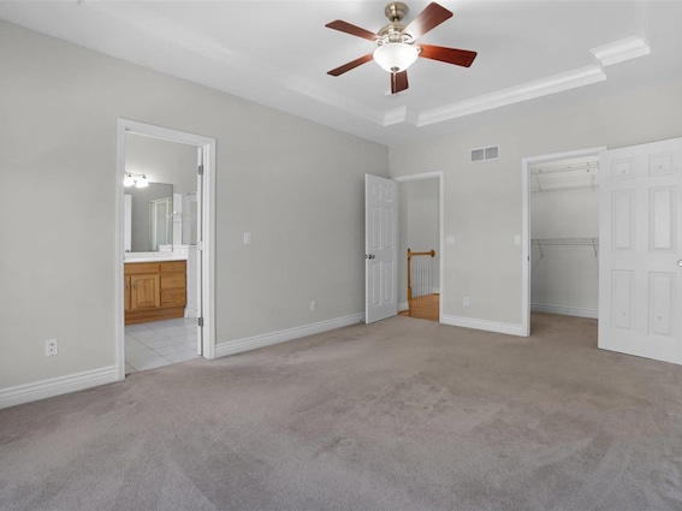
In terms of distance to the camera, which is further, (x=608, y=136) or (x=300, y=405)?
(x=608, y=136)

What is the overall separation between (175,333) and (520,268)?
4328 mm

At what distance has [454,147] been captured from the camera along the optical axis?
200 inches

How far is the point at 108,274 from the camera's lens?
120 inches

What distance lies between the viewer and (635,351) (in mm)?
3630

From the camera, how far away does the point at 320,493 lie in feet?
5.59

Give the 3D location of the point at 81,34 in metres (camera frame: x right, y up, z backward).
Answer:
(-1.89, 1.61, -2.75)

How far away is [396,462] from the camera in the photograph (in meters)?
1.94

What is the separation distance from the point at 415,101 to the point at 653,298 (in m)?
3.18

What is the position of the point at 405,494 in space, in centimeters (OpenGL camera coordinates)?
(29, -108, -169)

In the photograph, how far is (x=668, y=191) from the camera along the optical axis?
11.2 ft

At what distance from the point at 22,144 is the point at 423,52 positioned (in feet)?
9.48

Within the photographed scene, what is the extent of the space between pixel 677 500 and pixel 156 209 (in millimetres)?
6375

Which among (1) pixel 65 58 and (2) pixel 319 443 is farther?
(1) pixel 65 58

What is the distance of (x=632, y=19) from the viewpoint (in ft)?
8.92

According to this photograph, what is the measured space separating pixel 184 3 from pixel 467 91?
2.89m

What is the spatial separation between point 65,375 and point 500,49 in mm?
4369

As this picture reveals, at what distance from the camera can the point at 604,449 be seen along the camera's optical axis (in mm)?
2024

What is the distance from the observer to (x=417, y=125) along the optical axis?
4.85m

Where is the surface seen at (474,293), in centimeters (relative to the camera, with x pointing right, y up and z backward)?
(177, -51, -494)

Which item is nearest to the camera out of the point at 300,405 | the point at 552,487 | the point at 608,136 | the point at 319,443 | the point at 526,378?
the point at 552,487

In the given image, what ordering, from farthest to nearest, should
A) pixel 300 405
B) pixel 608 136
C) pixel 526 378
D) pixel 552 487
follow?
pixel 608 136 > pixel 526 378 > pixel 300 405 > pixel 552 487

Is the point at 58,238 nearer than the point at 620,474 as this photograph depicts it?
No
